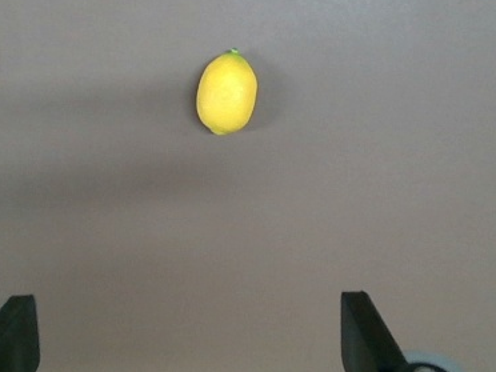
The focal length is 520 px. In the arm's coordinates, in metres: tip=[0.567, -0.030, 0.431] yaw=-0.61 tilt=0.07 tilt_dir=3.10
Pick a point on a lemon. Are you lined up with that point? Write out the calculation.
Lemon: pixel (228, 80)
Going straight down, the gripper lands at: (231, 115)
Offset right in the picture ~ -0.003 m
Offset up in the picture ~ 0.036 m
Picture right, in the arm's axes = (cos(yaw), sin(yaw)) = (cos(-0.61), sin(-0.61)) = (0.820, -0.573)
Picture up, in the arm's axes = (-sin(yaw), cos(yaw)) = (0.573, 0.820)
Move = offset right * picture right + offset up * picture up = -0.003 * (0.820, -0.573) + 0.036 * (0.573, 0.820) = (0.018, 0.031) m
New position = tip + move = (0.567, -0.030) + (0.018, 0.031) = (0.585, 0.001) m
Distance to move = sqrt(0.018**2 + 0.031**2) = 0.036 m
Lined up (within 0.02 m)? 0.036 >= 0.02, so no
